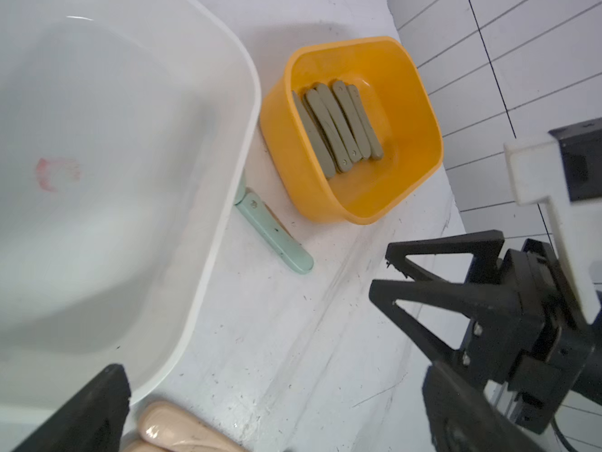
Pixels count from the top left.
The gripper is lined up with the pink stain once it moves 14.0 cm to the left and 1.6 cm up.
